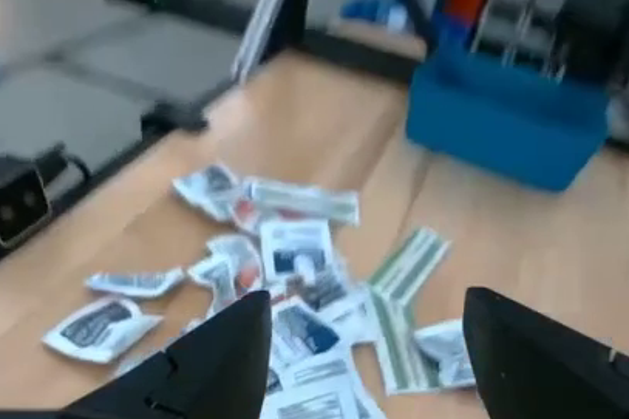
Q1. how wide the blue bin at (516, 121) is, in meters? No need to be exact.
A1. 0.18 m

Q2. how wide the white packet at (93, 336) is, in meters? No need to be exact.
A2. 0.05 m

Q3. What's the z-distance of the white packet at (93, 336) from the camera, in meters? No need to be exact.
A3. 0.29 m

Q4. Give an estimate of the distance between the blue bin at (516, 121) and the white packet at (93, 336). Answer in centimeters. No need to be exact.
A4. 39 cm

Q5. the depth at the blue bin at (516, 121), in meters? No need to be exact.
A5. 0.46 m

